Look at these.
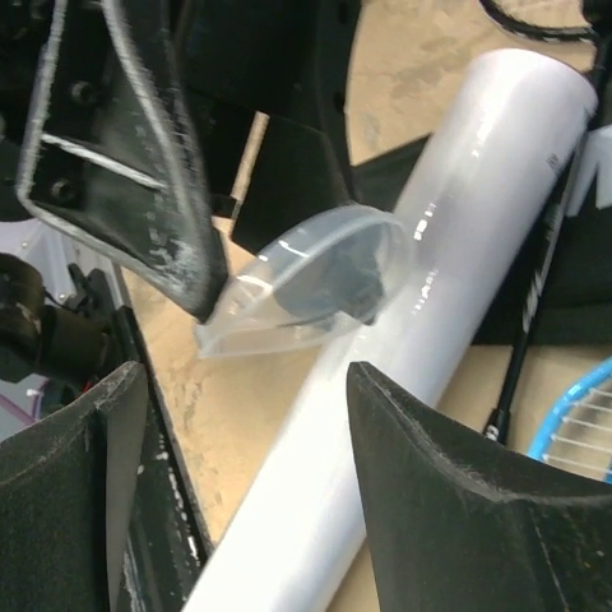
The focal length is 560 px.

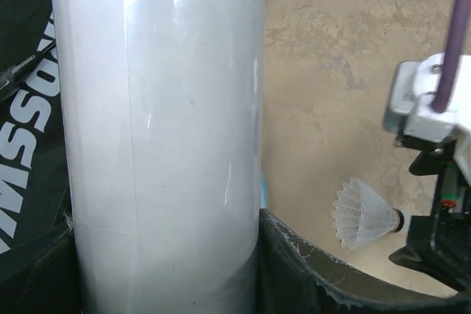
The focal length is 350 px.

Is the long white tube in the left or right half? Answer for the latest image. Left.
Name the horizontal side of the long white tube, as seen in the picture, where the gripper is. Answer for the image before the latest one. Left.
